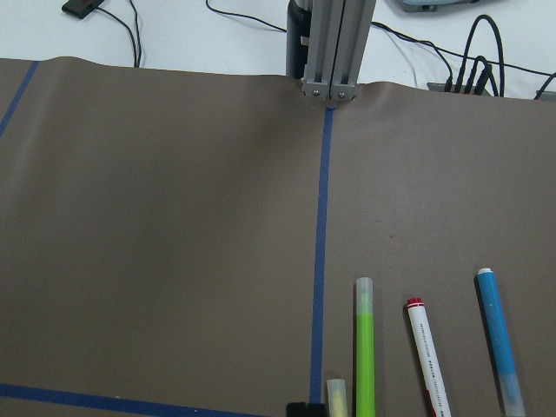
In three-dimensional space, how far apart are point column 45, row 182 and point column 121, row 201? Just about 0.093m.
Based on this photo, what's the distance between point column 405, row 367 and point column 536, row 123? Roughly 0.352m.
Work out how far point column 121, row 201 is from the camera's viewpoint. It's about 0.446m away.
Looking at this photo, would you say point column 539, row 36 is nearer to the camera than point column 45, row 182? no
Tell me the distance from the camera to point column 405, row 367. Its depth is about 0.368m.
Please tell me the depth of point column 27, row 17 as seen from the camera. It's about 0.749m away.
